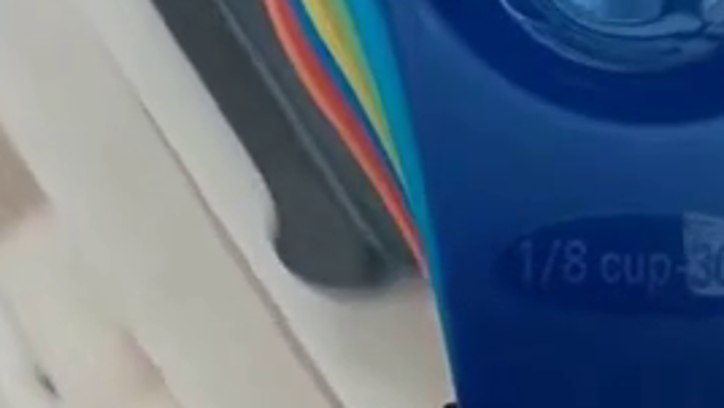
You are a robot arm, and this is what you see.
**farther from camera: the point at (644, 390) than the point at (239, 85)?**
No.

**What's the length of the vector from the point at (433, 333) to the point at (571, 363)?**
Approximately 19.8 centimetres.

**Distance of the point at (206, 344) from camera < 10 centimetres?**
No.

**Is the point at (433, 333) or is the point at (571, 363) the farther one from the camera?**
The point at (433, 333).

